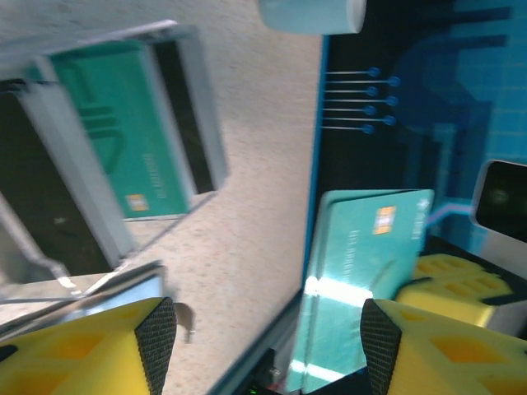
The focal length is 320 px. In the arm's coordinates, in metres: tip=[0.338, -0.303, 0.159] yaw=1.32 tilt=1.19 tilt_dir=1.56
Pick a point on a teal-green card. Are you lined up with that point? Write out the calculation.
Teal-green card: pixel (368, 239)
Spot straight below the gripper: (36, 255)
Gap right in the picture ≈ 0.042 m
Gap up in the picture ≈ 0.012 m
Picture right, in the arm's axes = (cos(yaw), sin(yaw)) = (cos(1.32), sin(1.32)) = (0.248, 0.969)
Picture up, in the arm's axes = (-sin(yaw), cos(yaw)) = (-0.969, 0.248)
Move = gap right · picture right + gap up · picture up = 0.042 · (0.248, 0.969) + 0.012 · (-0.969, 0.248) = (-0.001, 0.044) m
Target = tip + move = (0.338, -0.303) + (-0.001, 0.044) = (0.337, -0.259) m
Distance to move = √((-0.001)² + 0.044²) = 0.044 m
Lined up (within 0.02 m)? 0.044 ≥ 0.02, so no
